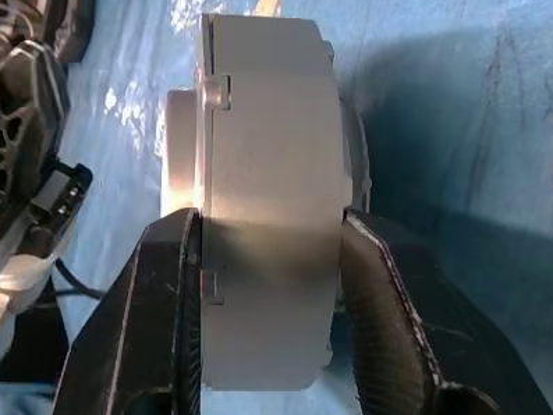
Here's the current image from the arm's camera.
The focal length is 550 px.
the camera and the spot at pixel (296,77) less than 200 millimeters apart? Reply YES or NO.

YES.

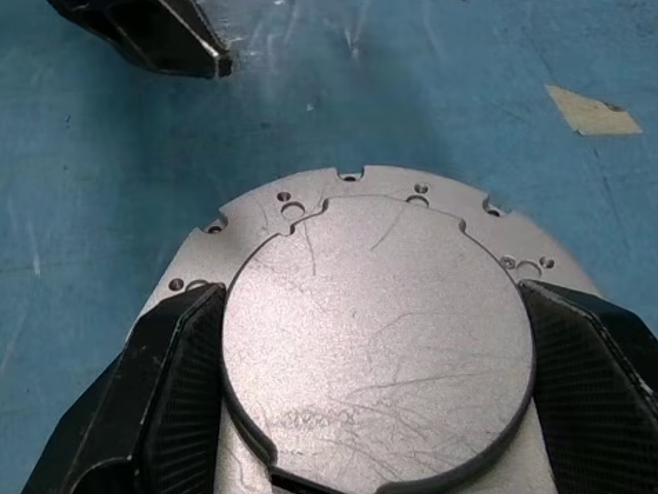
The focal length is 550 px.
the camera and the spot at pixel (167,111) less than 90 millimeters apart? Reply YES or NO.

NO.

